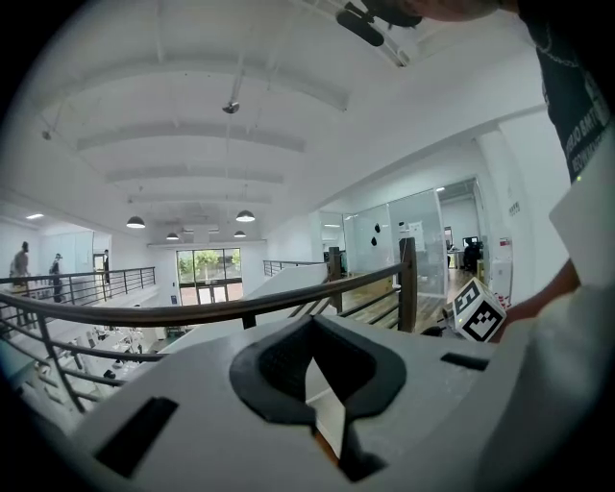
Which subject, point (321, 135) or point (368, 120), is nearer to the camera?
point (368, 120)

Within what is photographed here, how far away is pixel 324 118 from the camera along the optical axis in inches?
94.08

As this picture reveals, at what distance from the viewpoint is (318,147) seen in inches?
112.30

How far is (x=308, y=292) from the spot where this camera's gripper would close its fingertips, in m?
0.671

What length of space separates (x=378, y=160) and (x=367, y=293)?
3545 millimetres

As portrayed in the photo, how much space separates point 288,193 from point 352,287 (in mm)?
4031

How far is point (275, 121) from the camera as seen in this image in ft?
7.875

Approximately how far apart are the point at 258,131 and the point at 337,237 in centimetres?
397.6

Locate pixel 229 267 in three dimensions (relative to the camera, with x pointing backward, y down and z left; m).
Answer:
(-6.808, 1.166, 4.041)

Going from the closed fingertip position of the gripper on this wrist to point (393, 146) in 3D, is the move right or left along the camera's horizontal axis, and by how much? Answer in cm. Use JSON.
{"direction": "right", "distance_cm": 106.5}

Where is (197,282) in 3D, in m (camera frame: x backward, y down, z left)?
(-6.253, 1.962, 5.688)

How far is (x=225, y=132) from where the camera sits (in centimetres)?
241.2

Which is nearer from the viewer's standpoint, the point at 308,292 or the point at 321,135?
the point at 308,292

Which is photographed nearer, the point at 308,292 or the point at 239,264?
the point at 308,292

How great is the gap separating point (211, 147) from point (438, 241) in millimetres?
5672

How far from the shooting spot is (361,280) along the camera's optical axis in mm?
952

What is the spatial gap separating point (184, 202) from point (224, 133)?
11.076 ft

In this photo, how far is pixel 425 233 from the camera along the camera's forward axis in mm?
2866

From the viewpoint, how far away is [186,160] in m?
2.863

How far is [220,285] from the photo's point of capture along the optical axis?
263.18 inches

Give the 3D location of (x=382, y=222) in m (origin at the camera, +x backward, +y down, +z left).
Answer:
(-3.873, -0.640, -2.125)

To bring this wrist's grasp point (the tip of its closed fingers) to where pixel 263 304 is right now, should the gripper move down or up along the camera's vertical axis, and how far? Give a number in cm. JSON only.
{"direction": "down", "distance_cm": 22.0}

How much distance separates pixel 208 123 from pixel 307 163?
2400 mm

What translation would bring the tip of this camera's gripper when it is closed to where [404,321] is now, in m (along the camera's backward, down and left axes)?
(-1.329, 0.867, -1.134)

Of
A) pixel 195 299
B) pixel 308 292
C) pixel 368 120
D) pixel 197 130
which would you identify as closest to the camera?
pixel 308 292

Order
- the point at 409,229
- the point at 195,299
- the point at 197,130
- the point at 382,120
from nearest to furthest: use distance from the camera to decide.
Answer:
1. the point at 382,120
2. the point at 197,130
3. the point at 409,229
4. the point at 195,299

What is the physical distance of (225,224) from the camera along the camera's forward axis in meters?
6.414
